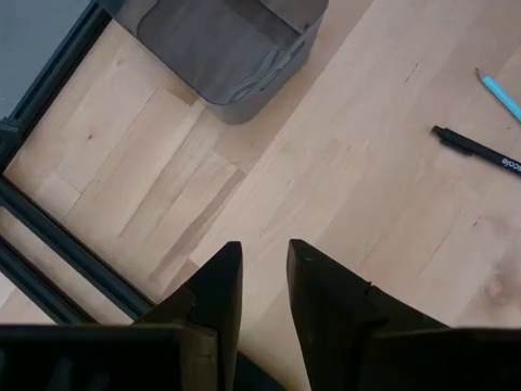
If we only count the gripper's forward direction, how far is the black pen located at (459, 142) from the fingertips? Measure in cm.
That'd be 22.5cm.
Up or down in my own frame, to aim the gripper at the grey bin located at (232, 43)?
It's up in the gripper's frame.
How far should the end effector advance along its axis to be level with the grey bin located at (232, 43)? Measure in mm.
Around 315mm to go.
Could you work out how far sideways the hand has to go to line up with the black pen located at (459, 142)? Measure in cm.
I'd say 20.4cm right.
